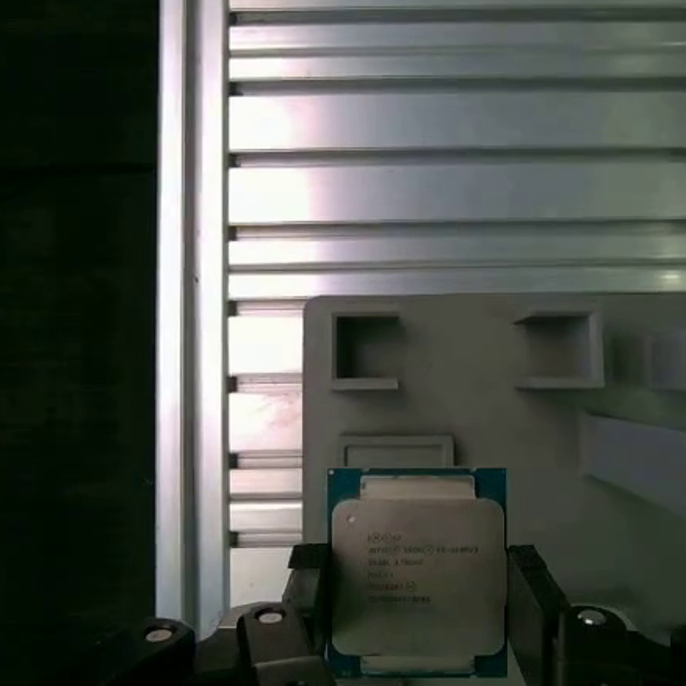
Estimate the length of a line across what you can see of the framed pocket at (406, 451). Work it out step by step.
True size ≈ 5.4 cm
Edge pixels: (342, 451), (453, 451)
Size in the image = 453 - 342 = 111 px
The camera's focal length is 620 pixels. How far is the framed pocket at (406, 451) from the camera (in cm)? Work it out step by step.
Depth = focal length * true size / size in the image = 620 * 5.4 / 111 = 30.2 cm
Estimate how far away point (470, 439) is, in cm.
31.6
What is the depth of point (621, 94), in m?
0.338
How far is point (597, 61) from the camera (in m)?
0.339
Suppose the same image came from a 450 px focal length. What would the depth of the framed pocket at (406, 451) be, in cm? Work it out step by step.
Depth = focal length * true size / size in the image = 450 * 5.4 / 111 = 21.9 cm
